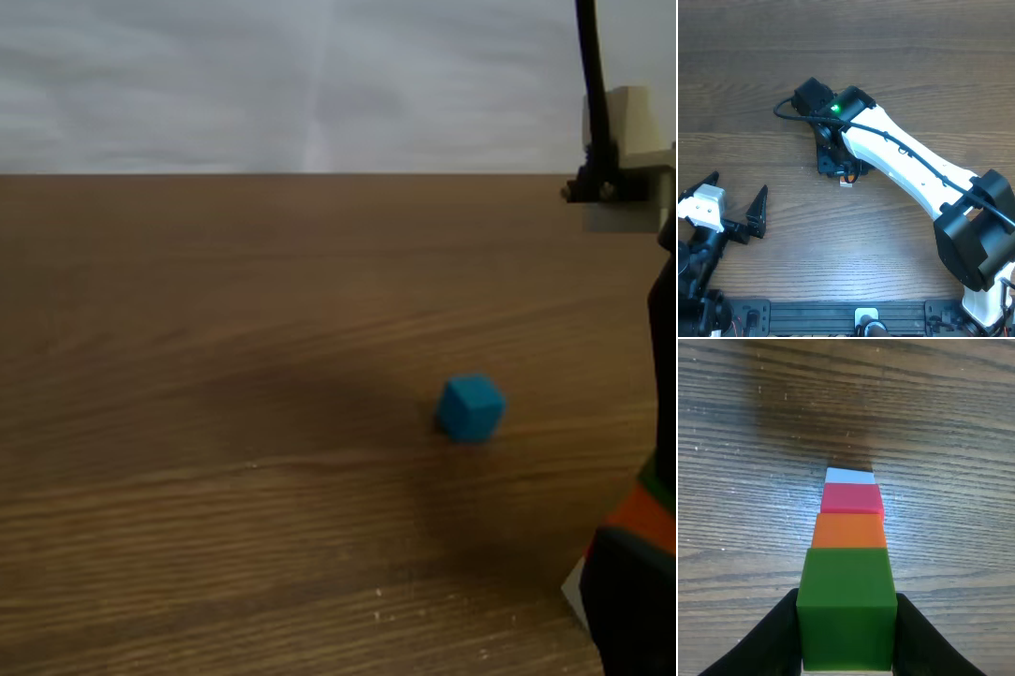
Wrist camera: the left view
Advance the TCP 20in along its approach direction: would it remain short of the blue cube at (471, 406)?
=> no
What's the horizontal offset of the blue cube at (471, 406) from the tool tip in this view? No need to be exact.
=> 10cm right
